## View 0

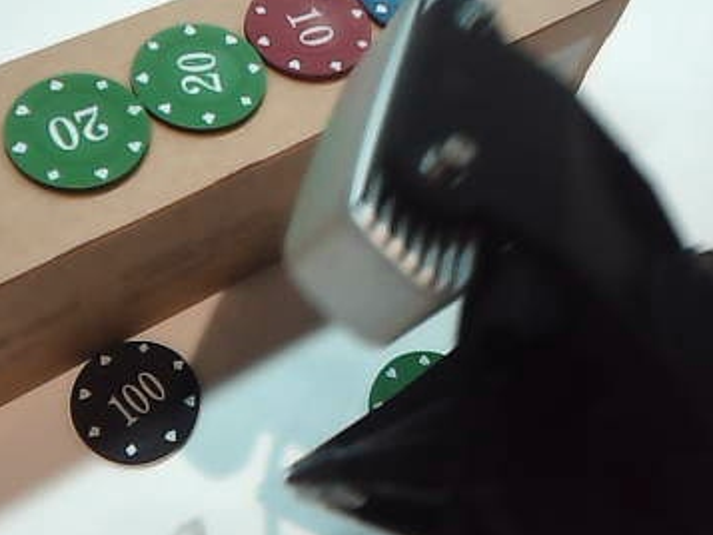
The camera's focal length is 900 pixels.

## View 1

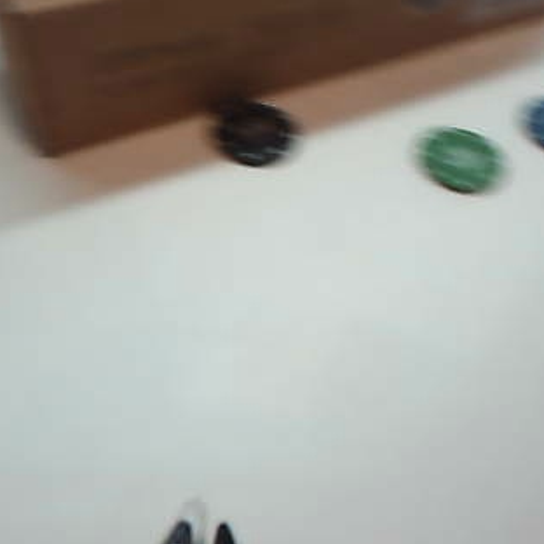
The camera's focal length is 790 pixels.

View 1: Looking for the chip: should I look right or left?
right
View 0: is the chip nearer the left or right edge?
left
